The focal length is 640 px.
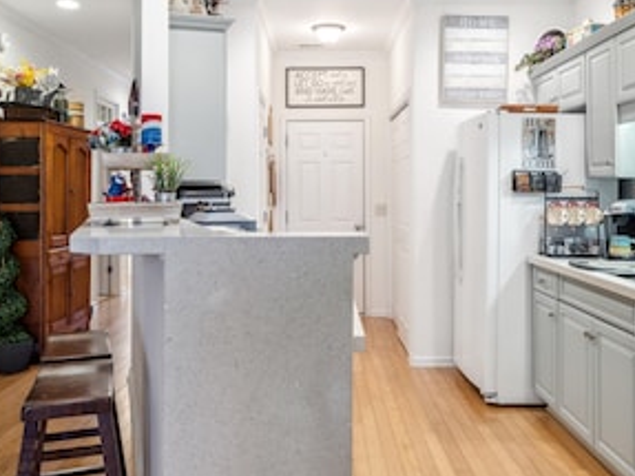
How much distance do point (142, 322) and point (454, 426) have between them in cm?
217

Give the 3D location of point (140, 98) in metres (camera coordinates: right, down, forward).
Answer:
(-0.81, -0.64, 2.88)

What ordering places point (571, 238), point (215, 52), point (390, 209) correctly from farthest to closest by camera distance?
1. point (390, 209)
2. point (571, 238)
3. point (215, 52)

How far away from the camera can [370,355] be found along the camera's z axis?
203 inches

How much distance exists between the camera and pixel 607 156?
3564 millimetres

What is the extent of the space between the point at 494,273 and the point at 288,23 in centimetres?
290

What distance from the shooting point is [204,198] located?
2646 mm

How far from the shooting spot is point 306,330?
142cm

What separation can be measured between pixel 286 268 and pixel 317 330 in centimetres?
15

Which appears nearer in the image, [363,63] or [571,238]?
[571,238]

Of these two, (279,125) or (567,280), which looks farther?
(279,125)

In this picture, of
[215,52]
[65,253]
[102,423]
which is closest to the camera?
[102,423]

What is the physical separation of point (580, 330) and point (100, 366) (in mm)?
2320

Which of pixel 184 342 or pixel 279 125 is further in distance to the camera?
pixel 279 125

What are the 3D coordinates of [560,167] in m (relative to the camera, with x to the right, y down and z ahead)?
(1.51, -0.45, 3.92)

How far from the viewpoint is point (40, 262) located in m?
4.92

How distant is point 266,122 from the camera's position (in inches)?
227

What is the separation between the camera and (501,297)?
395 cm

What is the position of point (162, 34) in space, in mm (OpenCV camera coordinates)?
(-710, -941, 2866)

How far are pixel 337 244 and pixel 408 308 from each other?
392 cm

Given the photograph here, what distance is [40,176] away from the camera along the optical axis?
16.2 feet

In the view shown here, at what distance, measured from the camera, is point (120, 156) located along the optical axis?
203 centimetres

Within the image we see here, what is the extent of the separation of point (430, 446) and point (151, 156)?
85.4 inches
